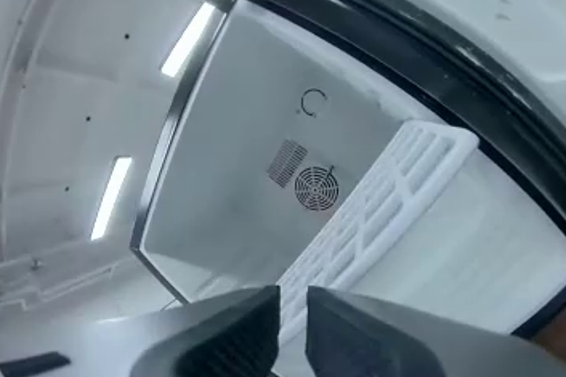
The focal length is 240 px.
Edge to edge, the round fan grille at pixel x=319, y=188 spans 8.3 centimetres.
